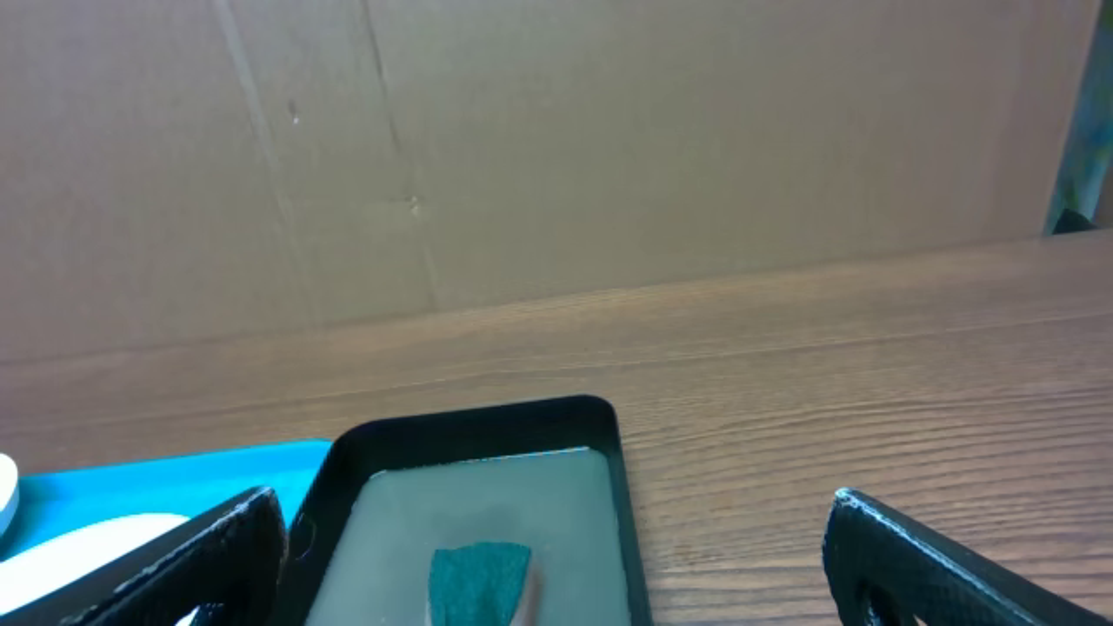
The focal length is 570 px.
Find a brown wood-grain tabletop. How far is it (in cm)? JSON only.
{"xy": [835, 376], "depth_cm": 42.8}
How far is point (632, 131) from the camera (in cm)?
57.0
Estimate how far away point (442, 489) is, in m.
0.372
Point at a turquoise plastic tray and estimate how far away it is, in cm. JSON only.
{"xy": [192, 468], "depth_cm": 41.7}
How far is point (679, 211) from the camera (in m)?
0.603
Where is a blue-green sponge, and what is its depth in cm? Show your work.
Location: (479, 583)
Edges: (428, 584), (526, 584)
Apparent size = 526 − 428 = 98 px
Real size ≈ 4.7 cm
Distance = focal length × real size ÷ apparent size = 570 × 4.7 ÷ 98 = 27.3 cm
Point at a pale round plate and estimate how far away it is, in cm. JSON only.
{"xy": [79, 543], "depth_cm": 34.7}
